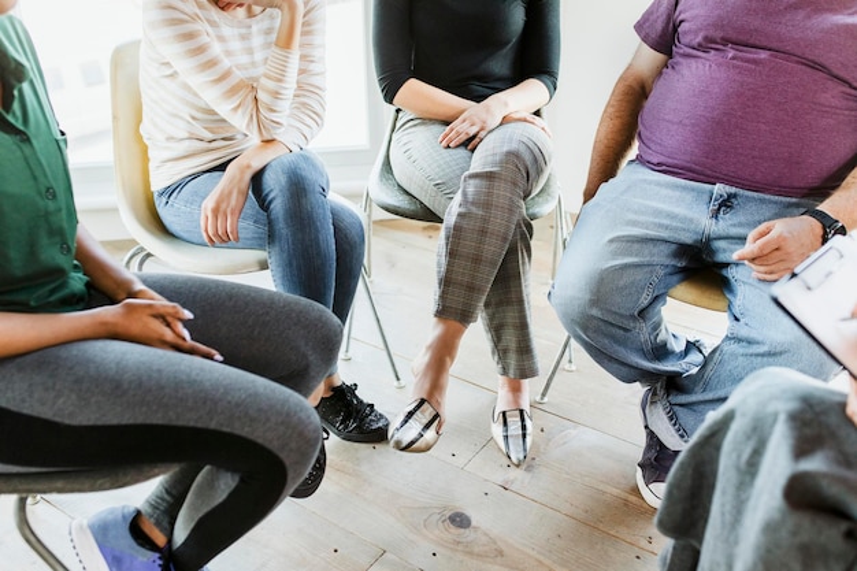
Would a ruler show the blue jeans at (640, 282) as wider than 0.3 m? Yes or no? yes
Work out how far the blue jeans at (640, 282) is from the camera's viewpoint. 2.25 m
